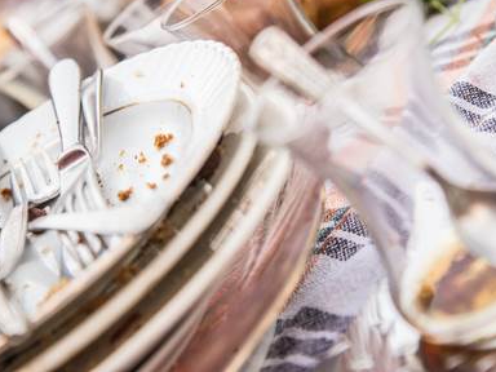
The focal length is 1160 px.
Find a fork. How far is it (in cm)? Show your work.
Pixel: (74, 165)
Opposite edges: (63, 60), (84, 266)
Apparent size = sqrt((84 - 63)**2 + (266 - 60)**2) = 207 px
Physical size ~ 10.6 cm
Depth = focal length * physical size / apparent size = 1160 * 10.6 / 207 = 59.4 cm
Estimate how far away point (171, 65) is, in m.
0.61
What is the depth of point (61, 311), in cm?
52.0
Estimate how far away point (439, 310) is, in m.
0.51
